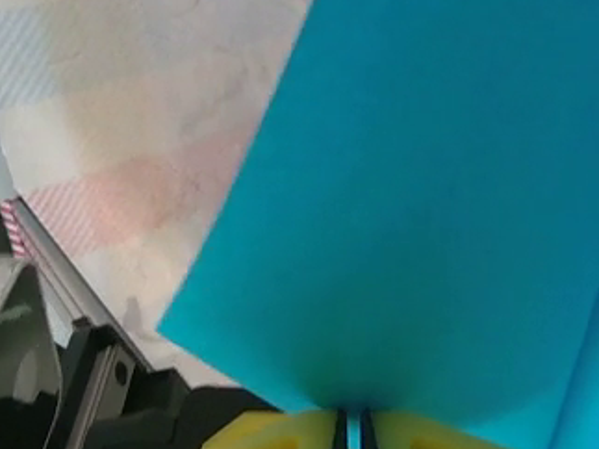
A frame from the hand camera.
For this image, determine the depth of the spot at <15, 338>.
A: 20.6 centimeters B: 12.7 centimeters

B

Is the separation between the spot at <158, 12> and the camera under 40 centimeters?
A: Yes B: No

A

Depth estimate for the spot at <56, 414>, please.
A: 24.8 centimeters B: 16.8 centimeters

B

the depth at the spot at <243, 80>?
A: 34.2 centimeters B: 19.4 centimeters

B

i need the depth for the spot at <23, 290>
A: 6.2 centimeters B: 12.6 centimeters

B

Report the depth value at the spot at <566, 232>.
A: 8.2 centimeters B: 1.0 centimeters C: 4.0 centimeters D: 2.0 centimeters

A

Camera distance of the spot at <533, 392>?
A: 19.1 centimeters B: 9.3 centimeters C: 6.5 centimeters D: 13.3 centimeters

B

